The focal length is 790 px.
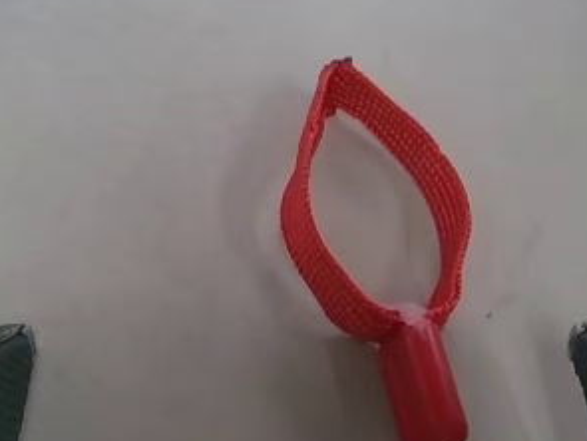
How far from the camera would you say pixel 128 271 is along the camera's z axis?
0.114 meters

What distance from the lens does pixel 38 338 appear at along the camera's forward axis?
105 millimetres

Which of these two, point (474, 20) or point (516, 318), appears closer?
point (516, 318)

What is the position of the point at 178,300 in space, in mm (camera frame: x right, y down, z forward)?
(-17, 12, 112)

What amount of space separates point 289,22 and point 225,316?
2.59 inches

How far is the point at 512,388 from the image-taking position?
0.108m

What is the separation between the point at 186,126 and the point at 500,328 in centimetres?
6.0

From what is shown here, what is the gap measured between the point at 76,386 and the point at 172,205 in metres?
0.033

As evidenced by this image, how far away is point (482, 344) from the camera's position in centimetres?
11.2

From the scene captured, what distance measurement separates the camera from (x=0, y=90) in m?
0.133

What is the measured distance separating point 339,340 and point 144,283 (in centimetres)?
2.9

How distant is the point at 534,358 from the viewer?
0.365 ft

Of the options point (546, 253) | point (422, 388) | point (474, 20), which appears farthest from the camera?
point (474, 20)

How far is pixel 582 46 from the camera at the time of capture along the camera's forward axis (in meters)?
0.165

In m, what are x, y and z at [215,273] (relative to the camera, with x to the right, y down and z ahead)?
(-0.011, 0.008, 0.115)

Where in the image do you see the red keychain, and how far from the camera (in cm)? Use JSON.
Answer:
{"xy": [391, 279], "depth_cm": 11.6}

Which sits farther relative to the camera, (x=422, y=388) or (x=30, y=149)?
(x=30, y=149)

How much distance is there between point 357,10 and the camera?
0.516 feet
